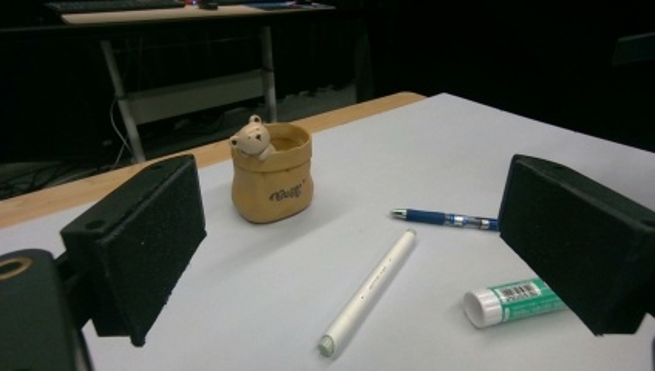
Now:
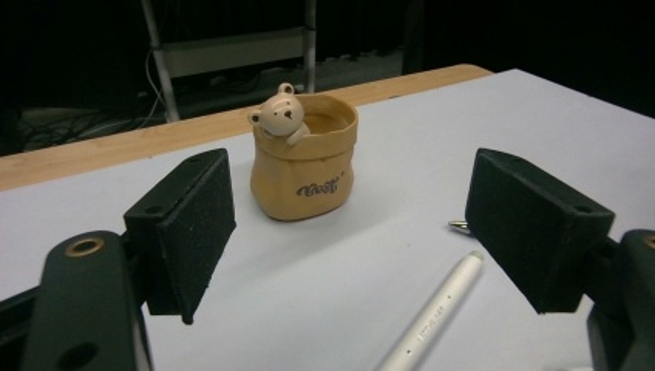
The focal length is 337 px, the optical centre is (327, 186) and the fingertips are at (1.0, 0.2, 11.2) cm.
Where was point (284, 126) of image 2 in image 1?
[256, 146]
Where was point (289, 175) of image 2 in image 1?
[263, 184]
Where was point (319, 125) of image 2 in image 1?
[282, 146]
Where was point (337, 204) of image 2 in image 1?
[303, 207]
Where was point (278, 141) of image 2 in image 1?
[252, 158]
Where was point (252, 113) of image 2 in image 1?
[231, 138]
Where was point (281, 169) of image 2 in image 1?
[256, 180]
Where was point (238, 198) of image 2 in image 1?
[221, 211]
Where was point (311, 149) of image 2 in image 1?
[277, 162]
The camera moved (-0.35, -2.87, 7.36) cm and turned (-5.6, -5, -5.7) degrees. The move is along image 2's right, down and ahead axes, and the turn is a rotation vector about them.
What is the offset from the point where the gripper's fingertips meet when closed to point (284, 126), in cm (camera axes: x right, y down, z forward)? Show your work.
In image 1: (256, 146)
Lens distortion: small
With the camera's turn undone = (256, 146) rotated by (5.6, 5, 5.7) degrees = (291, 107)
Disparity in y = 107 - 126 = -19 px
Pixels from centre = 107 - 186 = -79 px
Depth = (focal length × move down - pixels from centre × move ahead) / disparity = (337 × (-2.87) - (-79) × 7.36) / (-19) = (-967.19 - (-581.44)) / (-19) = -385.75 / (-19) = 20.3 cm
Right of the camera = (x - centre x) × depth / focal length = (284 - 327) × 20.3 / 337 = -2.6 cm
Down from the camera = (y - centre y) × depth / focal length = (126 - 186) × 20.3 / 337 = -3.6 cm
Offset = (right, down, depth) - fingertips = (-2.6, -3.6, 20.3) - (1.0, 0.2, 11.2) = (-3.6, -3.8, 9.1) cm
Would the fingertips close on that exact spot? no
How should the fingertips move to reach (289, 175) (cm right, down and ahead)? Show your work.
In image 1: (263, 184)
Lens distortion: small
With the camera's turn undone = (263, 184) rotated by (5.6, 5, 5.7) degrees = (295, 146)
Disparity in y = 146 - 175 = -29 px
Pixels from centre = 146 - 186 = -40 px
Depth = (focal length × move down - pixels from centre × move ahead) / disparity = (337 × (-2.87) - (-40) × 7.36) / (-29) = (-967.19 - (-294.4)) / (-29) = -672.79 / (-29) = 23.2 cm
Right of the camera = (x - centre x) × depth / focal length = (289 - 327) × 23.2 / 337 = -2.6 cm
Down from the camera = (y - centre y) × depth / focal length = (175 - 186) × 23.2 / 337 = -0.8 cm
Offset = (right, down, depth) - fingertips = (-2.6, -0.8, 23.2) - (1.0, 0.2, 11.2) = (-3.6, -1.0, 12.0) cm
Would the fingertips close on that exact spot? no
